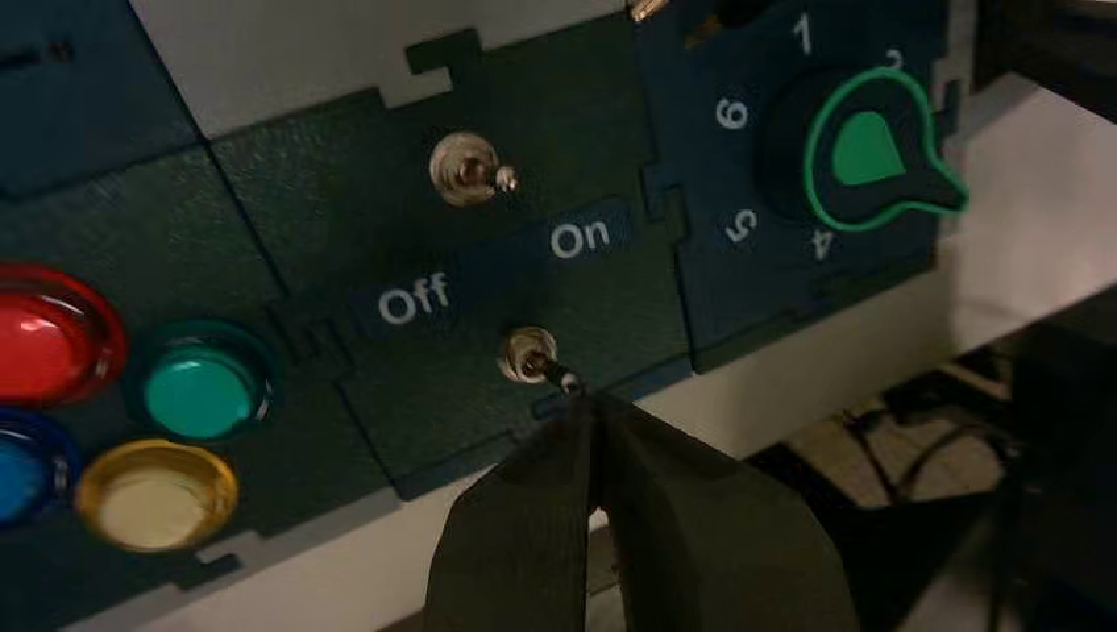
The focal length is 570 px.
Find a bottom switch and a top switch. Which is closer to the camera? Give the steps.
Bottom switch: at (532, 358), depth ≈ 15.9 cm
Top switch: at (464, 167), depth ≈ 13.7 cm
Depths: 13.7 < 15.9
Closer: top switch
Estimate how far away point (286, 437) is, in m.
0.148
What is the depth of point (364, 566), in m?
0.272
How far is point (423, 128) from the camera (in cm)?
13.2
